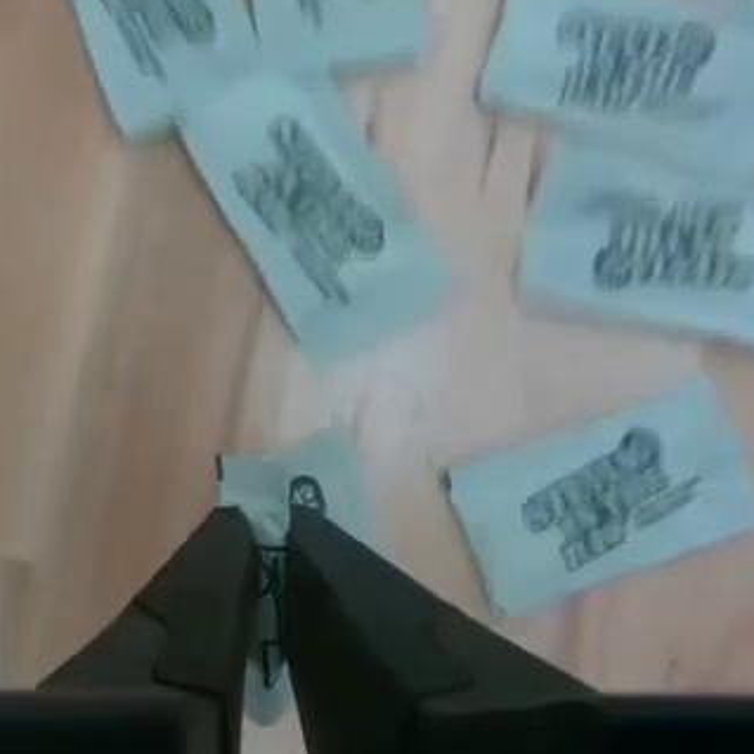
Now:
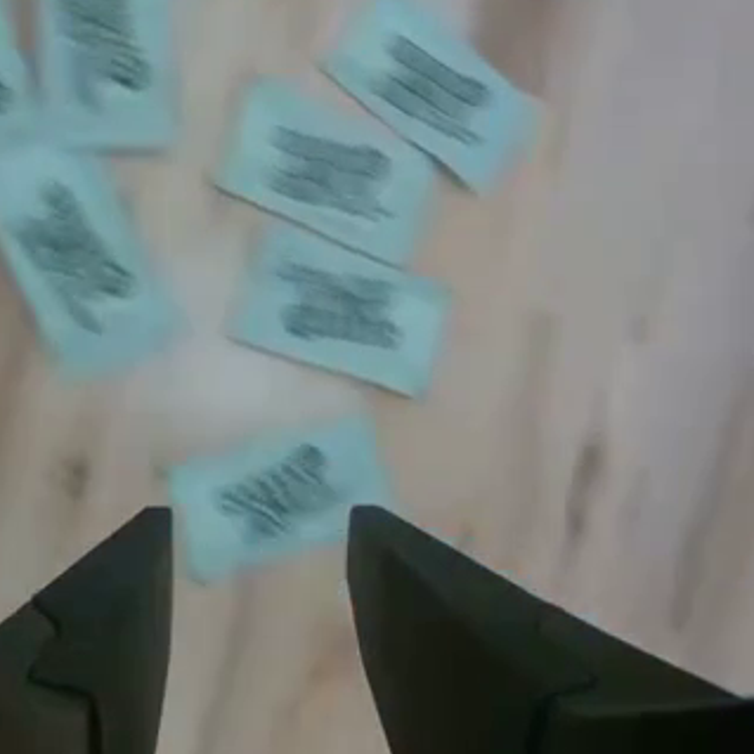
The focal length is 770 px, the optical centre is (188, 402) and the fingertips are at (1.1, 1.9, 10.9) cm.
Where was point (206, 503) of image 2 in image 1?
[508, 516]
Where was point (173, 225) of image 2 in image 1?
[434, 157]
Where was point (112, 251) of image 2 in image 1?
[358, 196]
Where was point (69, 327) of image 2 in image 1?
[310, 297]
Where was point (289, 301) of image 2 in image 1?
[594, 240]
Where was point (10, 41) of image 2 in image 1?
out of view
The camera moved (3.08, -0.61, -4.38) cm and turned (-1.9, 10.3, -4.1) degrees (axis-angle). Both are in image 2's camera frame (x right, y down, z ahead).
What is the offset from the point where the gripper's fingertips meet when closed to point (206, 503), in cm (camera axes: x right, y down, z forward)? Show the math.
Same point in image 1: (508, 516)
Lens distortion: small
Without the rotation = (508, 516) rotated by (1.9, -10.3, 4.1) degrees = (347, 501)
Parallax in x = 347 − 206 = 141 px
Pixels from centre = 347 − 188 = 159 px
Depth = (focal length × move right − pixels from centre × move ahead) / parallax = (770 × 3.08 − 159 × (-4.38)) / 141 = (2371.6 − (-696.42)) / 141 = 3068.02 / 141 = 21.8 cm
Right of the camera = (x − centre x) × depth / focal length = (206 − 188) × 21.8 / 770 = 0.5 cm
Down from the camera = (y − centre y) × depth / focal length = (503 − 402) × 21.8 / 770 = 2.9 cm
From the fingertips = (right, down, depth) − fingertips = (0.5, 2.9, 21.8) − (1.1, 1.9, 10.9) = (-0.6, 1.0, 10.9) cm
If I closed now, would that point be between the fingertips? no
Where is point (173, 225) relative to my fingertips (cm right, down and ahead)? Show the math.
Same point in image 1: (434, 157)
Lens distortion: small
Without the rotation = (434, 157) rotated by (1.9, -10.3, 4.1) degrees = (307, 152)
Parallax in x = 307 − 173 = 134 px
Pixels from centre = 307 − 188 = 119 px
Depth = (focal length × move right − pixels from centre × move ahead) / parallax = (770 × 3.08 − 119 × (-4.38)) / 134 = (2371.6 − (-521.22)) / 134 = 2892.82 / 134 = 21.6 cm
Right of the camera = (x − centre x) × depth / focal length = (173 − 188) × 21.6 / 770 = -0.4 cm
Down from the camera = (y − centre y) × depth / focal length = (225 − 402) × 21.6 / 770 = -5.0 cm
From the fingertips = (right, down, depth) − fingertips = (-0.4, -5.0, 21.6) − (1.1, 1.9, 10.9) = (-1.5, -6.9, 10.7) cm
If I closed now, would that point be between the fingertips? no
